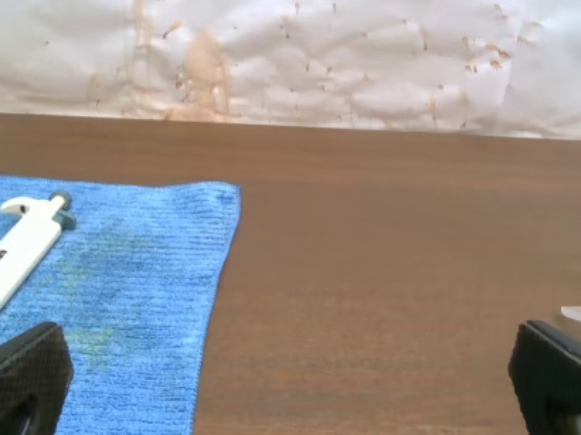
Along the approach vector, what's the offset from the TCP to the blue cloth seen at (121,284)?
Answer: 199 millimetres
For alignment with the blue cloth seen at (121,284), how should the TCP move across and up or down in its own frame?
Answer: 134 millimetres to the left, 152 millimetres down
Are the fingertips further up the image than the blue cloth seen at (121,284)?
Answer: no
